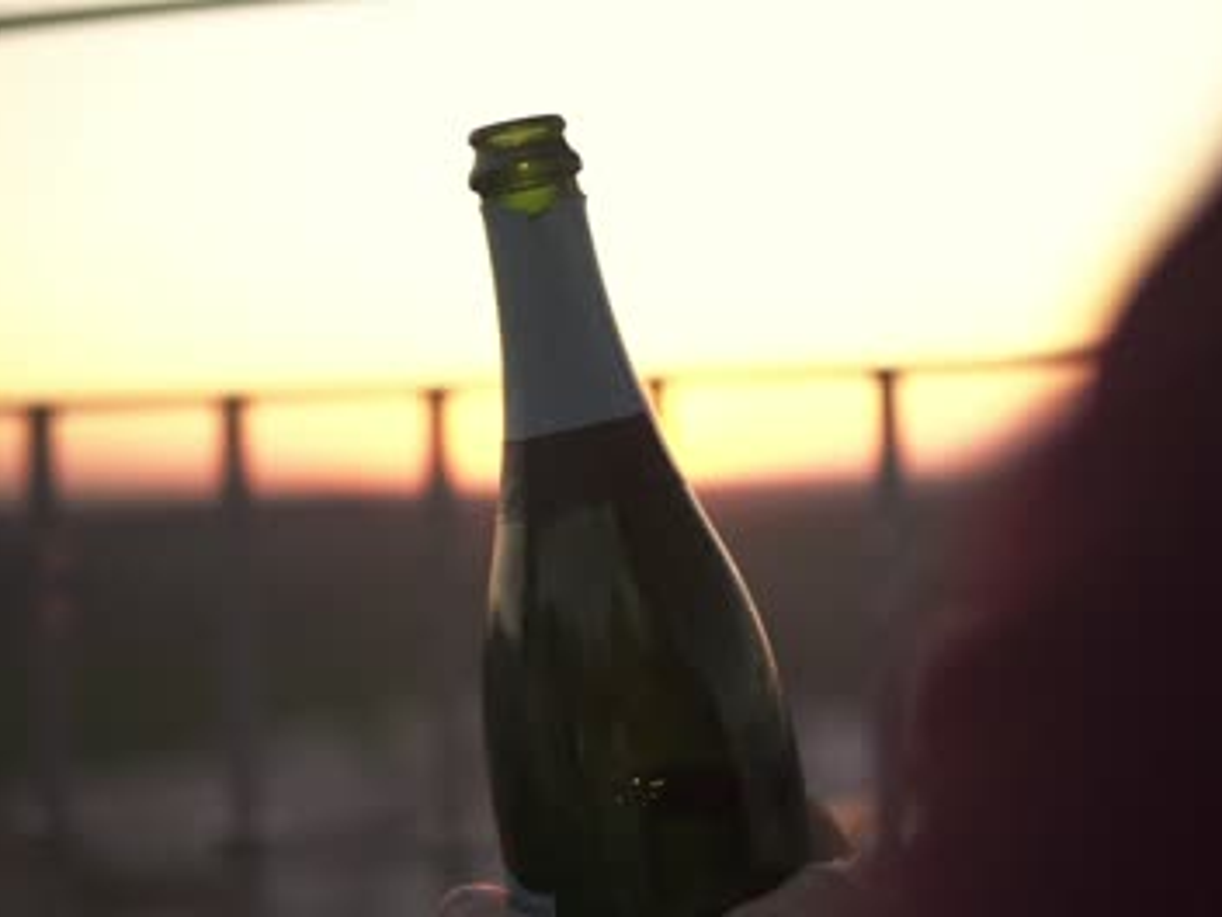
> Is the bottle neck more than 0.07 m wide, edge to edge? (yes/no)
No.
